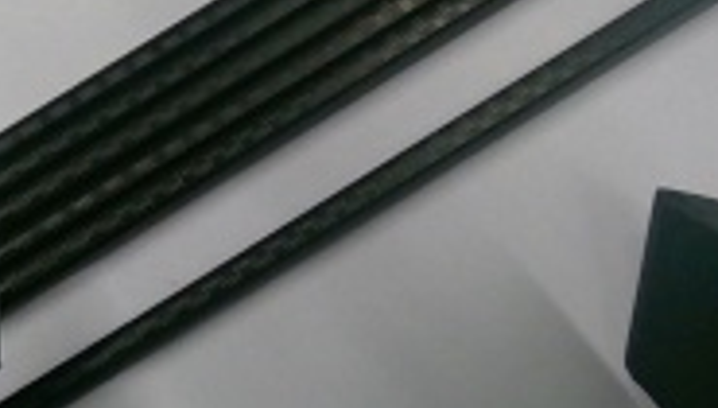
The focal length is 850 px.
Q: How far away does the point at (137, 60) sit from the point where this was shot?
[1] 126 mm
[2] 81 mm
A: 1
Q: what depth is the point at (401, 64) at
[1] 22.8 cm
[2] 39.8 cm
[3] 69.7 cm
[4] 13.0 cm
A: 4
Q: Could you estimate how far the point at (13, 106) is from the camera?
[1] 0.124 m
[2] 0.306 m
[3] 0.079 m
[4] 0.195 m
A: 1
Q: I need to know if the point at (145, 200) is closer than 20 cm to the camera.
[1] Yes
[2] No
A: 1
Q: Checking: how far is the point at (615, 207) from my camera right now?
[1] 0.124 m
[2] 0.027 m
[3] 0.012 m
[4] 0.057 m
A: 1
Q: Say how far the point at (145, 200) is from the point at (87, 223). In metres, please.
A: 0.009 m
